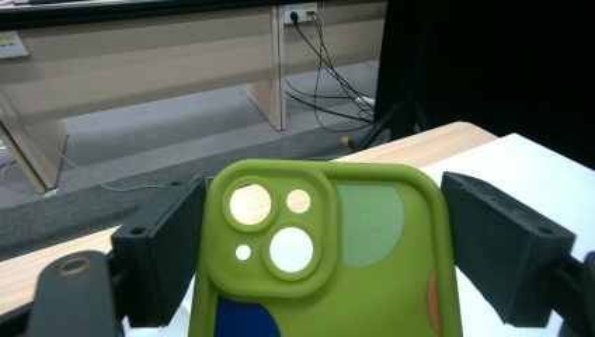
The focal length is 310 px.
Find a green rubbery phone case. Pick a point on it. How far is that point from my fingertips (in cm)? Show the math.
Where the fingertips would meet: at (323, 188), depth ≈ 11.4 cm
Green rubbery phone case: at (327, 261), depth ≈ 8.6 cm
Forward = object depth - fingertip depth = 8.6 - 11.4 = -2.8 cm
Right of the fingertips ≈ -0.1 cm
Down from the fingertips ≈ 1.9 cm
Straight-line distance = √(forward² + right² + down²) = √((-2.8)² + (-0.1)² + 1.9²) = 3.4 cm
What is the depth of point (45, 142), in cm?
144.0
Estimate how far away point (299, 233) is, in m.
0.089
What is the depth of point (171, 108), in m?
2.036
